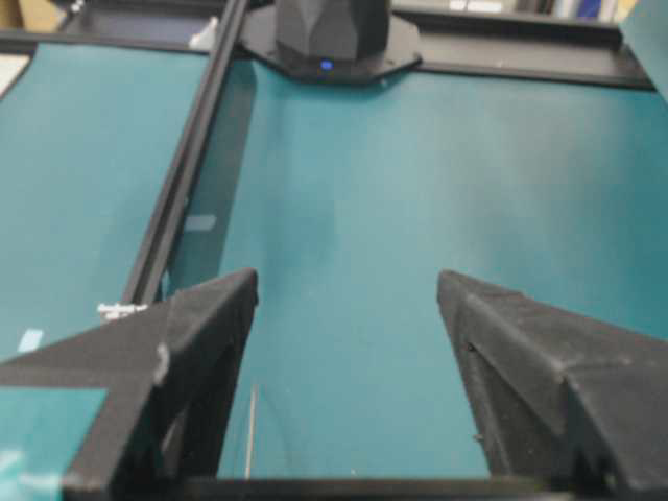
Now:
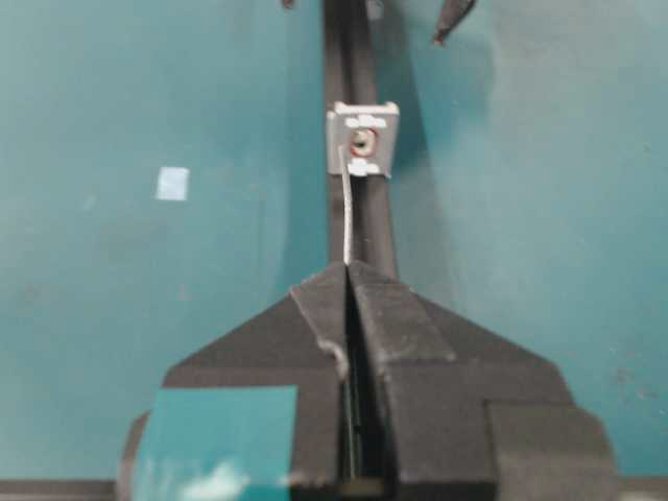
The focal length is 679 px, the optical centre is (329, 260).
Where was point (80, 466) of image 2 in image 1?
out of view
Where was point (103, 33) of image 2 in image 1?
[18, 235]
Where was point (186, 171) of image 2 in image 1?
[42, 334]
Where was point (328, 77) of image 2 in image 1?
[131, 281]
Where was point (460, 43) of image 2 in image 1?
[261, 251]
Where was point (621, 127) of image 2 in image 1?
[349, 316]
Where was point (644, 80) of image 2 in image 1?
[380, 283]
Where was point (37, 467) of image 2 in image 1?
out of view
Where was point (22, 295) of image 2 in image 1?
out of view
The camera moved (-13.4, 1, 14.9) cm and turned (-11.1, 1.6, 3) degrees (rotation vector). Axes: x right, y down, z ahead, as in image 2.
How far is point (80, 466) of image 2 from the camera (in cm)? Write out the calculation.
Same point in image 1: out of view, so can't triangulate
Depth ≈ 19.9 cm
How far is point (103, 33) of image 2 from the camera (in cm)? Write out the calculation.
Same point in image 1: (18, 235)
Lens distortion: small
With the camera's turn undone = (18, 235) rotated by (11.1, -1.6, -3) degrees = (-18, 117)
Shift in x = -18 - 103 = -121 px
Pixels from centre = -18 - 329 = -347 px
Depth = (focal length × move right - pixels from centre × move ahead) / shift = (679 × (-13.4) - (-347) × 14.9) / (-121) = (-9098.6 - (-5170.3)) / (-121) = -3928.3 / (-121) = 32.5 cm
